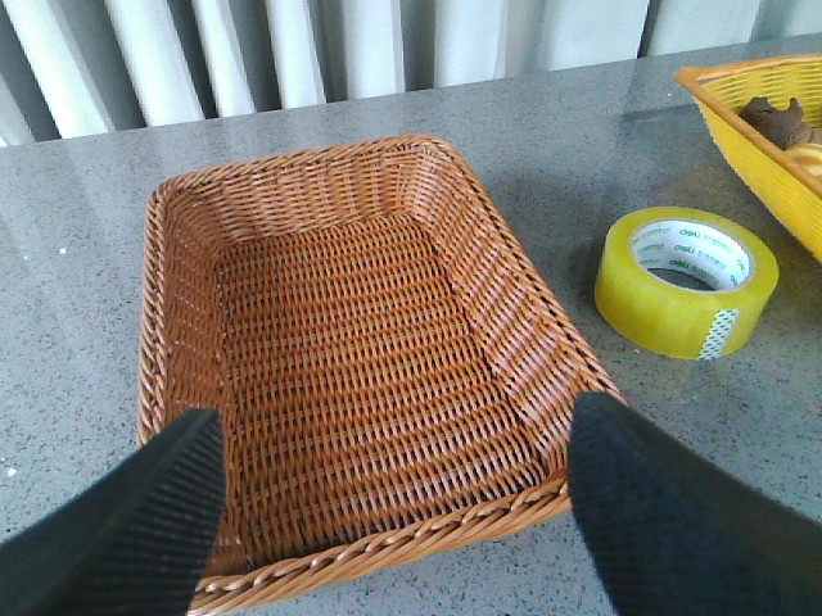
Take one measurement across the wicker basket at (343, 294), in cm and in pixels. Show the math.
Physical size: about 24.1 cm
Edges: (140, 412), (551, 294)
Apparent size = sqrt((551 - 140)^2 + (412 - 294)^2) = 428 px
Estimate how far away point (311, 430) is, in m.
0.381
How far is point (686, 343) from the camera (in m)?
0.425
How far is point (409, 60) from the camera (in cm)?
72.2
